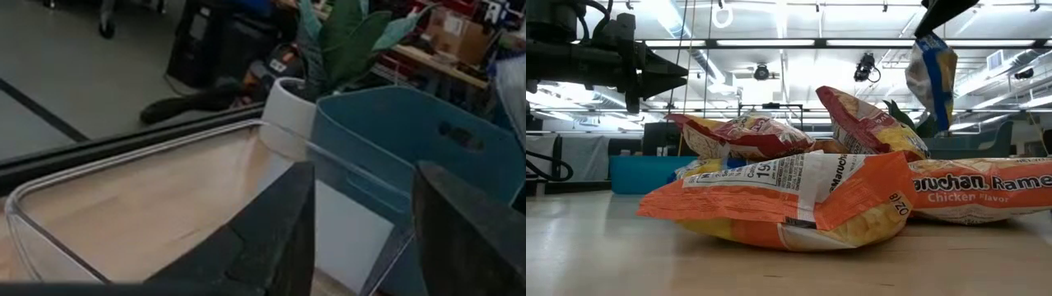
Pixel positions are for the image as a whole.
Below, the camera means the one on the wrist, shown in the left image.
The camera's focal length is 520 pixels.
extra camera distance the spot at pixel (46,15) compared to the bins near (361,255): 3193 mm.
camera range to the spot at pixel (188,123): 602 mm.
the spot at pixel (469,43) z-depth: 2573 mm.
camera range to the spot at pixel (251,214): 82 mm.
camera range to the spot at pixel (261,280): 62 mm.
